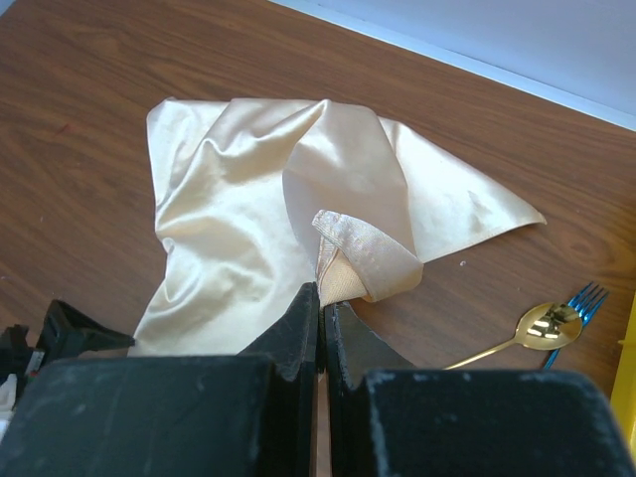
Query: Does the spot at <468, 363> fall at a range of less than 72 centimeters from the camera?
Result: Yes
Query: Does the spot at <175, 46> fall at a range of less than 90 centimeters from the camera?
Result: Yes
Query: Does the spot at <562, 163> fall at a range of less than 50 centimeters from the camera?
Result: Yes
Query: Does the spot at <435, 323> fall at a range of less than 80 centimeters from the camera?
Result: Yes
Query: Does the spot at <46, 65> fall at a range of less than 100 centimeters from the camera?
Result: Yes
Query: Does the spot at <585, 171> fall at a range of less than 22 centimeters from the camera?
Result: No
